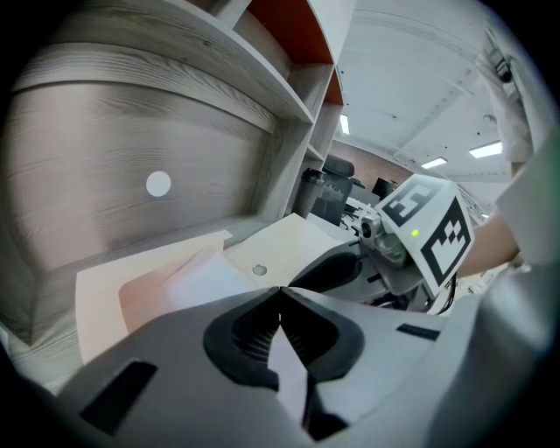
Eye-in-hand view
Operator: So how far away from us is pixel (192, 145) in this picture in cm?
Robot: 21
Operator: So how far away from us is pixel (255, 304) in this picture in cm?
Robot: 8
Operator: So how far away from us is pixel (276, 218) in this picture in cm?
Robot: 43
